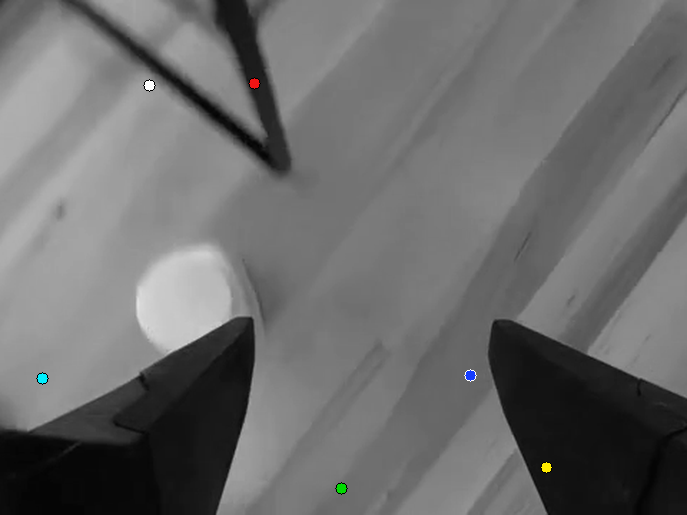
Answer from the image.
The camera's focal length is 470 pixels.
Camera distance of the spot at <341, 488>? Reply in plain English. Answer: The distance from the camera to the spot at <341, 488> comes out to 0.267 m.
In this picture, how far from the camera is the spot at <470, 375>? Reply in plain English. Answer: Along the camera's viewing axis, the spot at <470, 375> is 0.271 m out.
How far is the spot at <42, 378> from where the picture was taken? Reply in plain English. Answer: The depth of the spot at <42, 378> is 0.267 m.
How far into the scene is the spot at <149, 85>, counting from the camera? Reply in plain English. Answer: The photo places the spot at <149, 85> at a depth of 0.278 m.
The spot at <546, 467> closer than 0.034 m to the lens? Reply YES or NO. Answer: NO
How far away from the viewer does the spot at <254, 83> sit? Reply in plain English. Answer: From where the picture was taken, the spot at <254, 83> is about 0.187 m away.
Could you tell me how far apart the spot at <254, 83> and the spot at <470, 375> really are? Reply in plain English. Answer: In the real scene, the spot at <254, 83> and the spot at <470, 375> are separated by 0.197 m, point to point.
